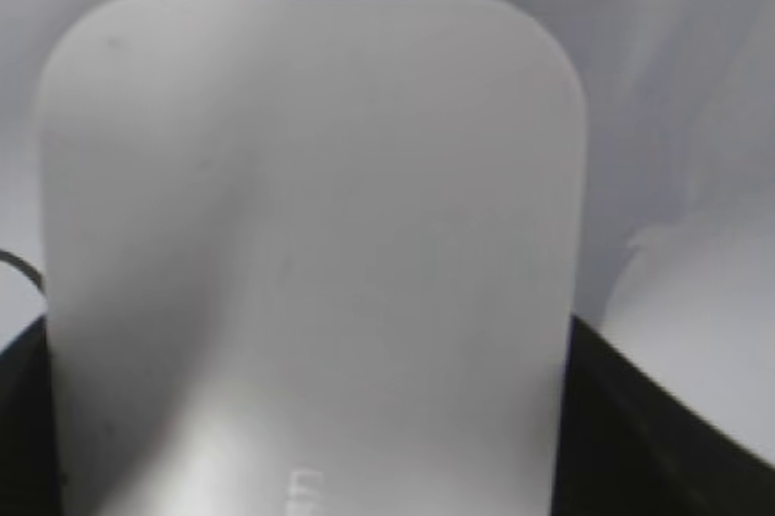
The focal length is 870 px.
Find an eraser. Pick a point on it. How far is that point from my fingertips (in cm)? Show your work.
Where the fingertips would meet: pixel (302, 365), depth ≈ 12.1 cm
Eraser: pixel (307, 325), depth ≈ 9.9 cm
Forward = object depth - fingertip depth = 9.9 - 12.1 = -2.2 cm
Right of the fingertips ≈ 0.1 cm
Down from the fingertips ≈ -0.9 cm
Distance = sqrt(forward^2 + right^2 + down^2) = sqrt((-2.2)^2 + 0.1^2 + (-0.9)^2) = 2.4 cm
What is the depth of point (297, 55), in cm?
9.4
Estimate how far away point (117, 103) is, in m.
0.10
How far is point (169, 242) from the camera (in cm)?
9.7
